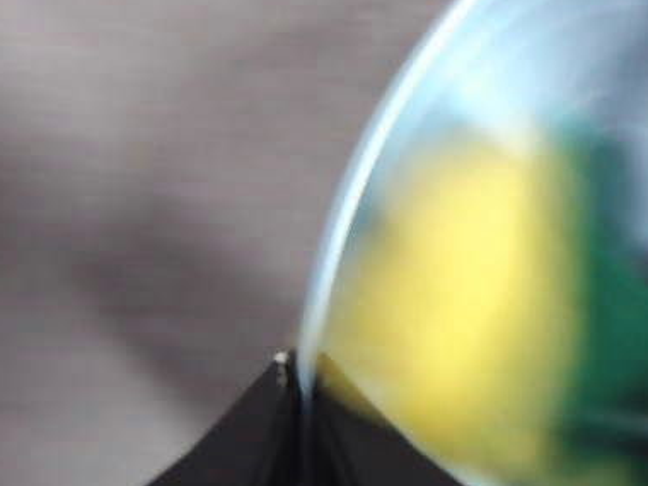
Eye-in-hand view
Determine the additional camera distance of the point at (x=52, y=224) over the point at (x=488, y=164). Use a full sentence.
Subtracting the depth of the point at (x=488, y=164) from that of the point at (x=52, y=224) gives 102mm.
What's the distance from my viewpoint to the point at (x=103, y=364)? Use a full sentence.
The camera is separated from the point at (x=103, y=364) by 260mm.
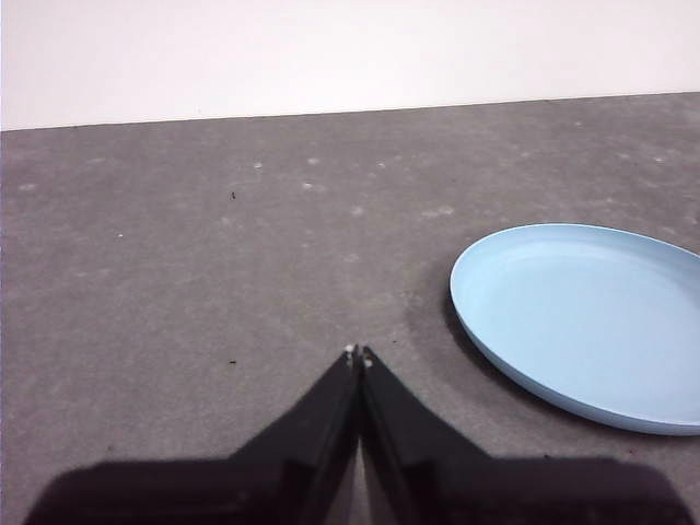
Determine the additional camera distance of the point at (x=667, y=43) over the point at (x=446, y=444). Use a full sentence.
Subtracting the depth of the point at (x=446, y=444) from that of the point at (x=667, y=43) gives 739mm.
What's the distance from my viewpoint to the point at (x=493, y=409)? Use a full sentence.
The camera is separated from the point at (x=493, y=409) by 272mm.
